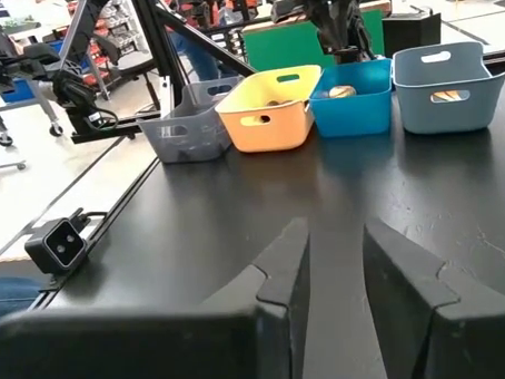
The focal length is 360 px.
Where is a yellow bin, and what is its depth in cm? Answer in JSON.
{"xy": [263, 110], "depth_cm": 52.6}
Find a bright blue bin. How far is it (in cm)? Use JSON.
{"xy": [355, 115], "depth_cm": 54.6}
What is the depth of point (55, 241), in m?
0.394
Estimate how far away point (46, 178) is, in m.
3.084
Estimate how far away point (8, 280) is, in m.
0.610
